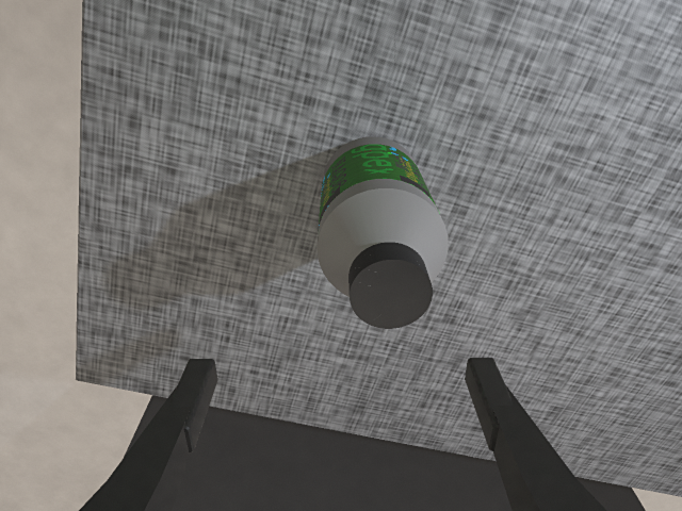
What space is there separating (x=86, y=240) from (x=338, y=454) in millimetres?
562

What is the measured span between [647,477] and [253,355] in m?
0.350

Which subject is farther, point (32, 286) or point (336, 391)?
point (32, 286)

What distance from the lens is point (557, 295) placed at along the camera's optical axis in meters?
0.304

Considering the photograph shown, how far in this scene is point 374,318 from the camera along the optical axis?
6.79 inches

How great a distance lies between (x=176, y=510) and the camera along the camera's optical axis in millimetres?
581

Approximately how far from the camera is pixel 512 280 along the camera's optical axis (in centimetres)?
29.8

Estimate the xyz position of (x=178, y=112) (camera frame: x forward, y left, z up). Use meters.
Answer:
(0.246, 0.086, 0.076)

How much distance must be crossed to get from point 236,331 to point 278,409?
7.8 centimetres

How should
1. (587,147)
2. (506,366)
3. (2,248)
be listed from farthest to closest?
(2,248)
(506,366)
(587,147)

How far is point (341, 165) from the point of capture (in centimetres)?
22.7

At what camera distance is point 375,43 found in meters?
0.230

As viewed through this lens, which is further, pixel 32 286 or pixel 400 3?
pixel 32 286

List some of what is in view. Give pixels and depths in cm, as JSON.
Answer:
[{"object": "bottle", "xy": [379, 232], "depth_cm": 17.5}]

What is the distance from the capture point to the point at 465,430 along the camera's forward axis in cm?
36.6

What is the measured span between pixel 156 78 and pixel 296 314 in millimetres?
162

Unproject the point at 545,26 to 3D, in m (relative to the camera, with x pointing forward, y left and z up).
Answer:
(0.227, -0.100, 0.112)

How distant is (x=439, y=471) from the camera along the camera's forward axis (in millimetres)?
748
